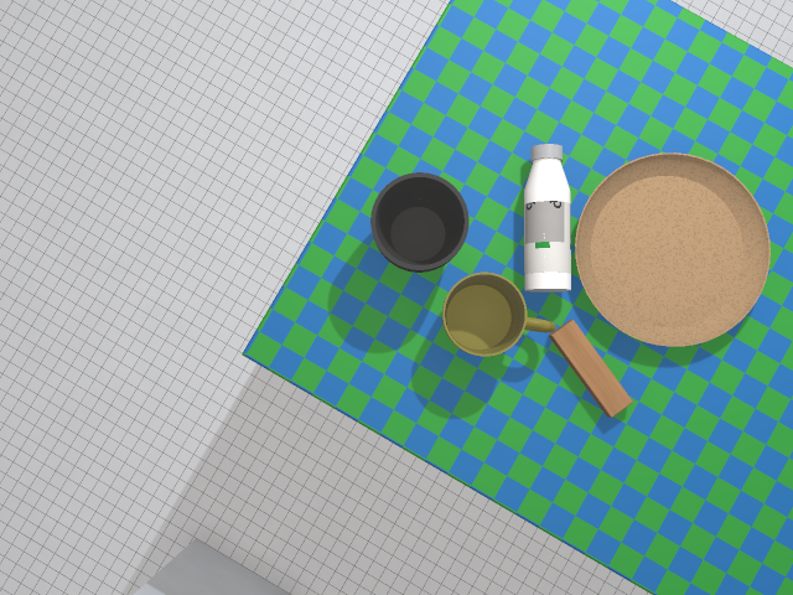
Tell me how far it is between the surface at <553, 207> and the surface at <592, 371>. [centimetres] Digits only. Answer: 16
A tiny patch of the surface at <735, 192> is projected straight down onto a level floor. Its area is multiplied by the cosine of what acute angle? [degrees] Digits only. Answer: 46
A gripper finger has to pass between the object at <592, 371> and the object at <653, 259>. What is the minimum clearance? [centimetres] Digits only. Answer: 2
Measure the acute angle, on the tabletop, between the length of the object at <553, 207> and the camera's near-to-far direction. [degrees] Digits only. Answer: 4
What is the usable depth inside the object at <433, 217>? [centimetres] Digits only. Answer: 8
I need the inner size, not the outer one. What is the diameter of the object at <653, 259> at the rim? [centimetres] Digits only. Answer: 18
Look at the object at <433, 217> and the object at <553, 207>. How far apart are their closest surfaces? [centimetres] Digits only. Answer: 6
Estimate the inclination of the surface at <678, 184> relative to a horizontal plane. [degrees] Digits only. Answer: 1
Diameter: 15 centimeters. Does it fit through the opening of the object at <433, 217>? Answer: nope
